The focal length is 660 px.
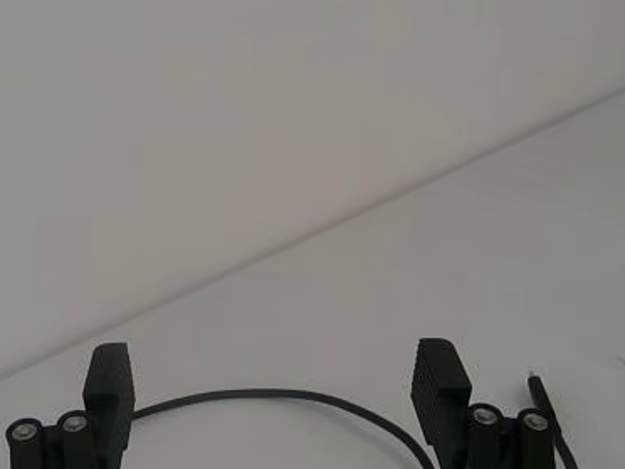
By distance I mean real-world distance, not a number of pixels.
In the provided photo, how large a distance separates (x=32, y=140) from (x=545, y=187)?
400 mm

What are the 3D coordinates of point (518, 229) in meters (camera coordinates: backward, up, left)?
(-0.515, 0.003, -0.153)

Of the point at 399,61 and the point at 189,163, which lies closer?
the point at 189,163

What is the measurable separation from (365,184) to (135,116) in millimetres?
226

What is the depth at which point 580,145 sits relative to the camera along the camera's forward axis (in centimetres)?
62.9

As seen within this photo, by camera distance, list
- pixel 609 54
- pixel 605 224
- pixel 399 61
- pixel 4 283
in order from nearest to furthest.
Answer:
pixel 4 283
pixel 605 224
pixel 399 61
pixel 609 54

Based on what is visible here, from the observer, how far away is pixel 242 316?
477 millimetres

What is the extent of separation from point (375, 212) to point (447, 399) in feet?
1.46

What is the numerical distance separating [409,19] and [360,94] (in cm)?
7.3

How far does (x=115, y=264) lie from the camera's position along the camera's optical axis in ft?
1.53

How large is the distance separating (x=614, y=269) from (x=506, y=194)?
0.15m

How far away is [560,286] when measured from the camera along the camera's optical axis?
17.16 inches

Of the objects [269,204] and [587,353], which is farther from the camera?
[269,204]

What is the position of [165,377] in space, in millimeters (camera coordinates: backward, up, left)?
(-424, -94, 97)

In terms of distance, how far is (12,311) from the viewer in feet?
1.41

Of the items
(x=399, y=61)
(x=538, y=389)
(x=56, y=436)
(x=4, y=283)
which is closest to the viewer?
(x=56, y=436)

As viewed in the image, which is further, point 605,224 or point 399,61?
point 399,61

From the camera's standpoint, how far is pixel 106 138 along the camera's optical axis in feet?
1.44

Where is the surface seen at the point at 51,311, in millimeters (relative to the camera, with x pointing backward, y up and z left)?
(-447, -54, 183)

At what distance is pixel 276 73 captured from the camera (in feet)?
1.66

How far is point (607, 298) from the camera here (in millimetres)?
414

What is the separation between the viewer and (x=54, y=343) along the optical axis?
45.6cm

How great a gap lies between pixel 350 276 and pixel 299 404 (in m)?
0.14
